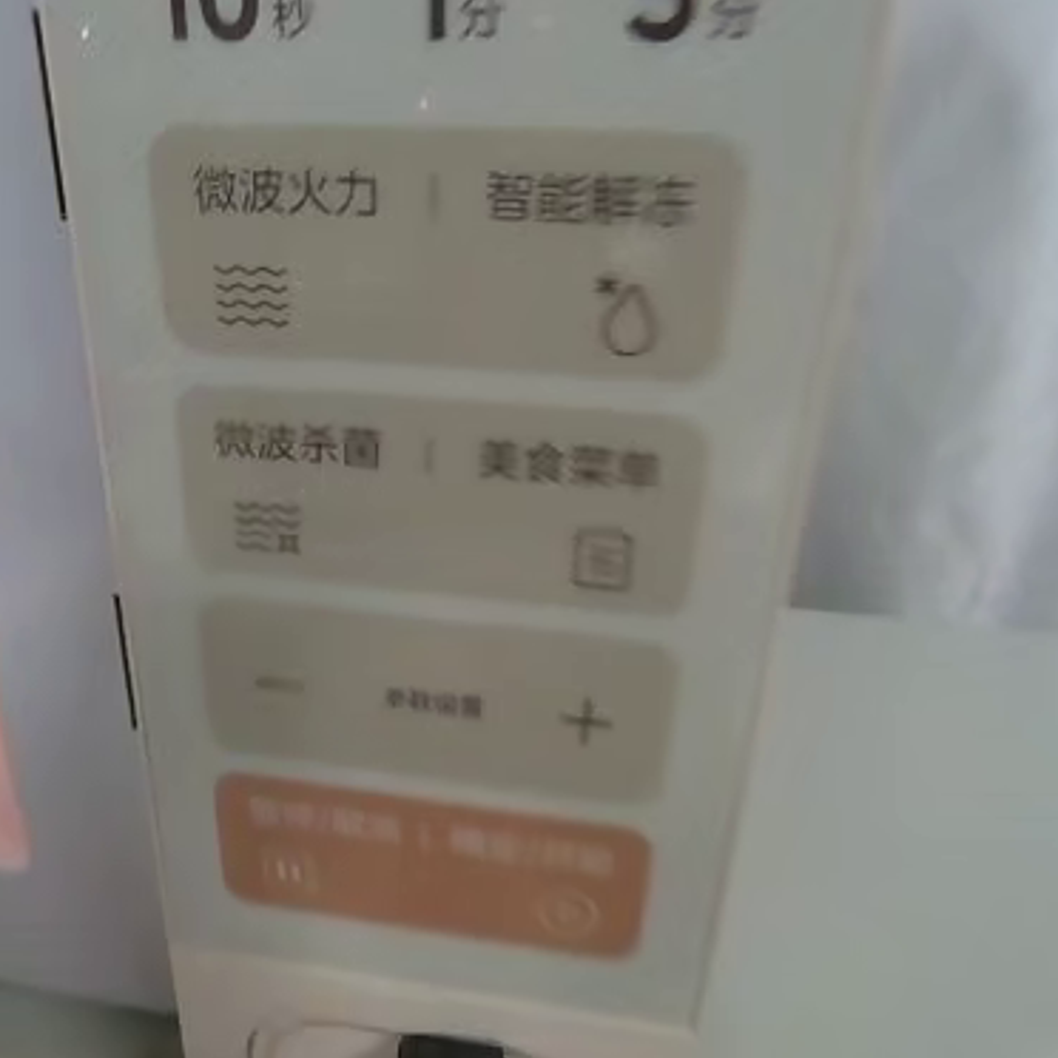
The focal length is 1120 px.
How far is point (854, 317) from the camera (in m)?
0.435
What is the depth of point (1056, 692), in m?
0.358
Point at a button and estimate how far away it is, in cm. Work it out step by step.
Location: (561, 715)
Endpoints: (205, 677), (669, 726)
Apparent size = √((669 - 205)² + (726 - 677)²) = 467 px
Physical size ≈ 5.8 cm
Distance = focal length × physical size / apparent size = 1120 × 5.8 / 467 = 13.9 cm
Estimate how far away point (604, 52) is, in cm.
10.0
